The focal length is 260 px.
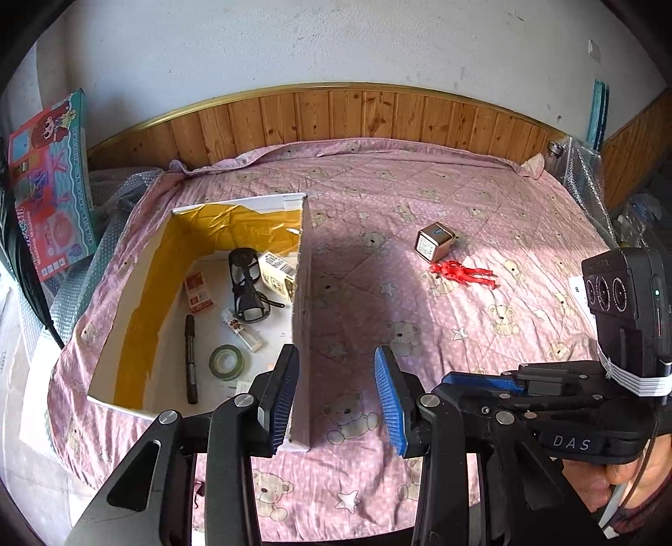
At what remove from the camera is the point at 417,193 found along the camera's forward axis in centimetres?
56.6

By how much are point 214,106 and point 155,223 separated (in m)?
0.354

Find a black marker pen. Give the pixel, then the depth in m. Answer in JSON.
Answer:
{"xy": [191, 357], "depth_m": 0.297}

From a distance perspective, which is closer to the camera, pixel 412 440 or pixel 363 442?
pixel 412 440

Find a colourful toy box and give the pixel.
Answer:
[51, 185]

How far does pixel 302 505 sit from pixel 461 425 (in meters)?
0.236

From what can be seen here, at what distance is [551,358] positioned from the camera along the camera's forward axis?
0.287 metres

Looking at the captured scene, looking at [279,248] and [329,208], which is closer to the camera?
[279,248]

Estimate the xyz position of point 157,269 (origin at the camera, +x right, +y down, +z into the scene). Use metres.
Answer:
(-0.259, -0.022, 0.309)

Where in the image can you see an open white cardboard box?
[301,294]

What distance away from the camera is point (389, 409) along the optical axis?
3.55 inches

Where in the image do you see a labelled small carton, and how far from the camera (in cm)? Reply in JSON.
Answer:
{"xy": [279, 273], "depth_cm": 33.7}

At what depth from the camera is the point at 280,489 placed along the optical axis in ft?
0.682

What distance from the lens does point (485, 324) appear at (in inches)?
13.33

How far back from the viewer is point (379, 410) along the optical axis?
10.51 inches

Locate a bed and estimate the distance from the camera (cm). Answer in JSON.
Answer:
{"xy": [441, 202], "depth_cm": 54.6}

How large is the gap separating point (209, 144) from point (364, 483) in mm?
833

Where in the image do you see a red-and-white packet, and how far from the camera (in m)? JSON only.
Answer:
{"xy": [198, 292], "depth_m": 0.365}

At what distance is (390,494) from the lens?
0.202m

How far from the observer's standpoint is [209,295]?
1.186ft

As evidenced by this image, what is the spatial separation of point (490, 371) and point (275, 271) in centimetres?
32.6

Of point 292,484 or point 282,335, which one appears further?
point 282,335

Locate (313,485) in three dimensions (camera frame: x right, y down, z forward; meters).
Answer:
(-0.024, 0.214, 0.212)
